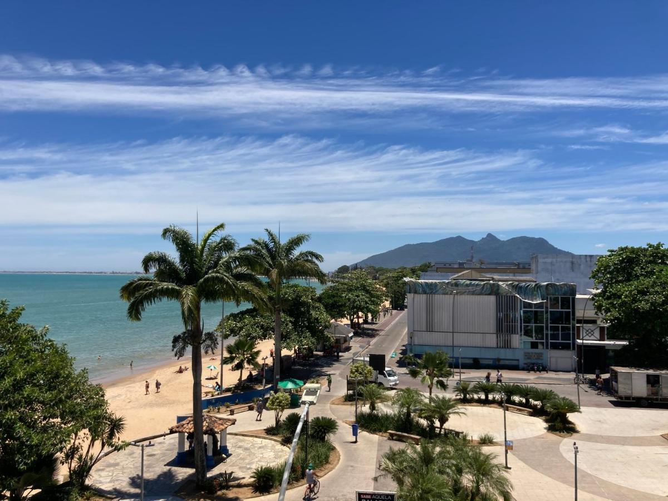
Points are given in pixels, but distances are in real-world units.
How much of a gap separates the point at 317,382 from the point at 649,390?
73.0 feet

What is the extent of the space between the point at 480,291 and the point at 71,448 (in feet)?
118

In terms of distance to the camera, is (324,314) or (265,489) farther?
(324,314)

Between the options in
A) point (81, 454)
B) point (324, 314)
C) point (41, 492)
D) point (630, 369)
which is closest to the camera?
point (41, 492)

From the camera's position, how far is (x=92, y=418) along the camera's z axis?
1462 centimetres

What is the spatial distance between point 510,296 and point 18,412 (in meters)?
39.1

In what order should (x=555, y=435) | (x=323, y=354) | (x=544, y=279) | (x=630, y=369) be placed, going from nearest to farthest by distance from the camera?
1. (x=555, y=435)
2. (x=630, y=369)
3. (x=323, y=354)
4. (x=544, y=279)

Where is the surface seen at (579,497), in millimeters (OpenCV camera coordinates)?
(9183, 9245, 17453)

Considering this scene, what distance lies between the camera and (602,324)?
43312 millimetres

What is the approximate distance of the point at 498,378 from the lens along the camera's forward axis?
36.1 metres

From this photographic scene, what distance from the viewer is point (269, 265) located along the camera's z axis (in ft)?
105

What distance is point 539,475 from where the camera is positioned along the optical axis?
63.9 feet

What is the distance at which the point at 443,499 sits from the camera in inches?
503

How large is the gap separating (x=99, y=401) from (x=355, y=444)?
40.6ft

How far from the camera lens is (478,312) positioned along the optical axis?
43.4 meters

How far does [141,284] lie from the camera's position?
1712cm

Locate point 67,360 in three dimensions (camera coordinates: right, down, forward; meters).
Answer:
(-9.29, 3.85, 16.25)

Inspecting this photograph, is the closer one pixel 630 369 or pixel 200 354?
pixel 200 354

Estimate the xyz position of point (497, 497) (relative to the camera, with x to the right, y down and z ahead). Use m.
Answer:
(5.41, 8.16, 15.38)

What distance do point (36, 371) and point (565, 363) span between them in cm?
4075

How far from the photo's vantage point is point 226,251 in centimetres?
1883

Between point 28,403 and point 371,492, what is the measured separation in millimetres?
9777

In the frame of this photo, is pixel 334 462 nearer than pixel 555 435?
Yes
